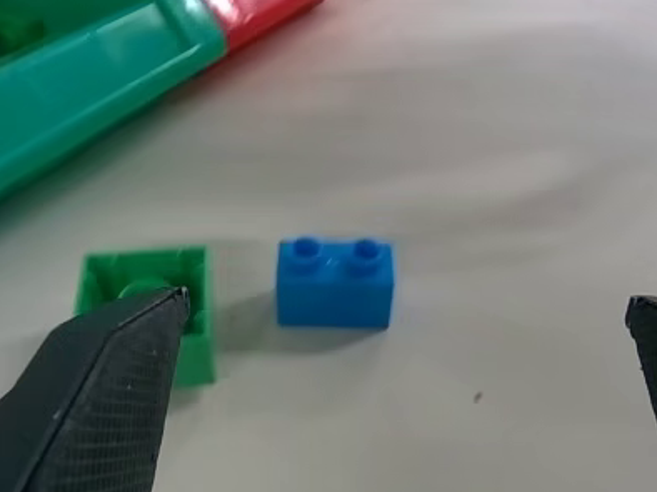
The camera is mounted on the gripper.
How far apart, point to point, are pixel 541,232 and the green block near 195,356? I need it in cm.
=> Approximately 12 centimeters.
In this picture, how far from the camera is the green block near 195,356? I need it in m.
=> Close to 0.15 meters.
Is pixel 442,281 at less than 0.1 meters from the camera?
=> no
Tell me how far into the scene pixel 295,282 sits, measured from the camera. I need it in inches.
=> About 7 inches from the camera.
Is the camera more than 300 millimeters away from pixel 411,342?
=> no
